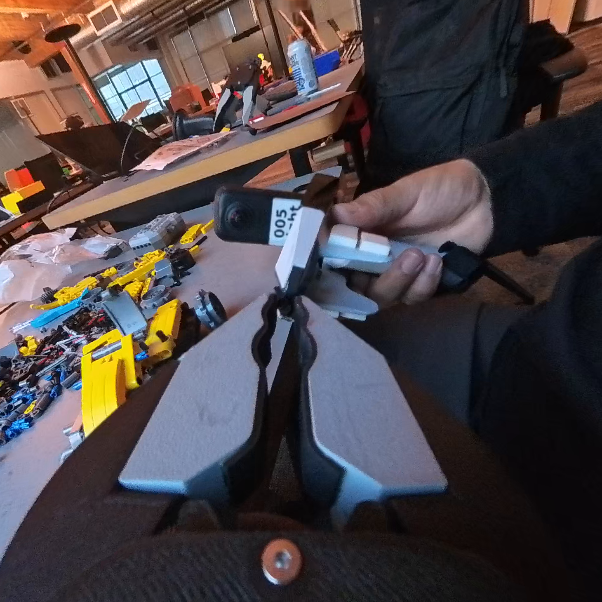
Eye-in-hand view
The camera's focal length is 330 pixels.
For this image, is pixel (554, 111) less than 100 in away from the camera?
Yes
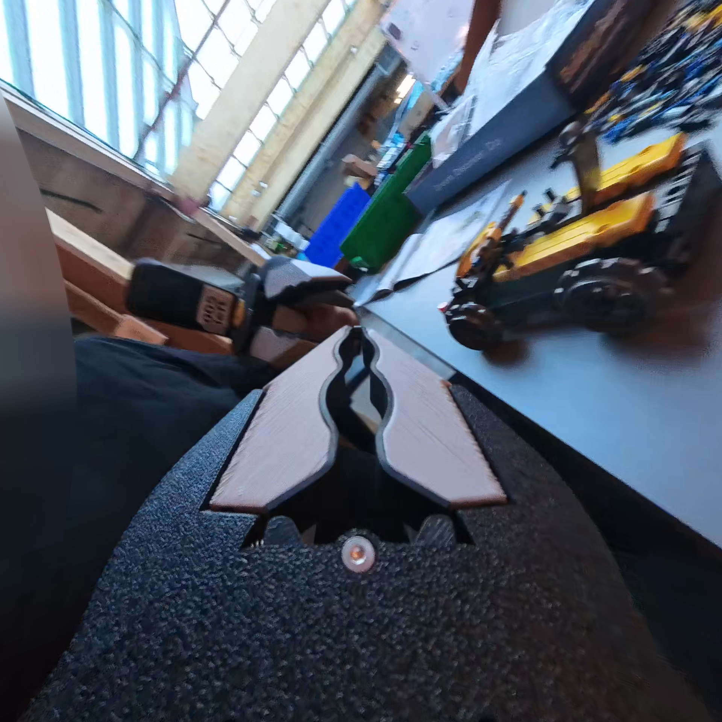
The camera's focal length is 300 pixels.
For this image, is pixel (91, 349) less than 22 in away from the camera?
Yes
